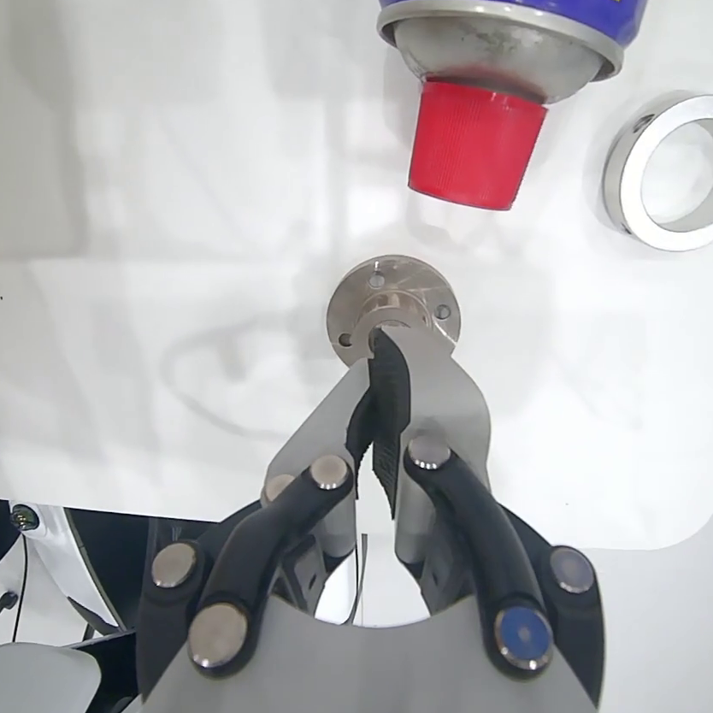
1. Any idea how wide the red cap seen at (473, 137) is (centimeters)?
about 3.2 cm
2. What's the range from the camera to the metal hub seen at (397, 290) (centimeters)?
about 17.2 cm
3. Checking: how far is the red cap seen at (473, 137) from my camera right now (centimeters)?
about 10.6 cm
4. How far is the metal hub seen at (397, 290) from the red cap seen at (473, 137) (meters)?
about 0.076 m
